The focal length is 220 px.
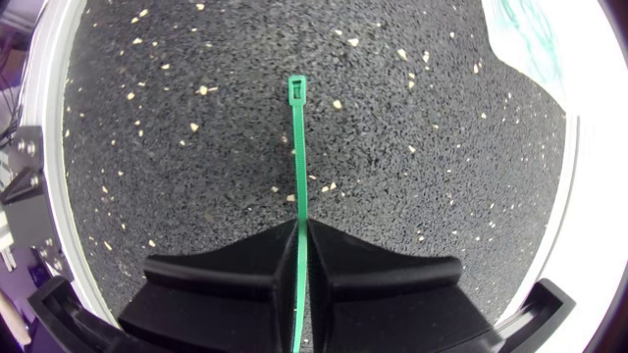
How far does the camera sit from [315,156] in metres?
0.125

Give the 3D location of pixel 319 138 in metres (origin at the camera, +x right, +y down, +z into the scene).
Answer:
(0.008, -0.015, 0.123)

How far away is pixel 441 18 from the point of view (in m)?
0.111

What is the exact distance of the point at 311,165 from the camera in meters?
0.126

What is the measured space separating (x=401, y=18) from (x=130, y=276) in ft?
0.958

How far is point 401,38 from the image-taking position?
0.373 ft

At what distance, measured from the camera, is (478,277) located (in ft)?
0.529

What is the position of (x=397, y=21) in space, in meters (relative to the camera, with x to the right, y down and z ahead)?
(0.059, -0.092, 0.111)

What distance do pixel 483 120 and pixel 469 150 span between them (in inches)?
1.11

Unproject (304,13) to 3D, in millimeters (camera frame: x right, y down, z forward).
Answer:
(0, -89, 108)

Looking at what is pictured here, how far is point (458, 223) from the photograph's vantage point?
0.143 meters

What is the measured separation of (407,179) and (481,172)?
73 mm

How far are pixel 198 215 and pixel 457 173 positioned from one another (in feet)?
0.588

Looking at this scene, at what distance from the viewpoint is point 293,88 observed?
116 mm

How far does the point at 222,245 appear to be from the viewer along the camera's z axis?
0.436 ft

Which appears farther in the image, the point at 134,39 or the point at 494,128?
the point at 494,128

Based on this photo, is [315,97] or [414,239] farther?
[414,239]

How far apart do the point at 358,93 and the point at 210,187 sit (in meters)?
0.102

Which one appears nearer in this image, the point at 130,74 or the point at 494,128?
the point at 130,74

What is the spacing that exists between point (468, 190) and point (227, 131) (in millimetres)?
175

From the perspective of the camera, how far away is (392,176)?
0.130 m
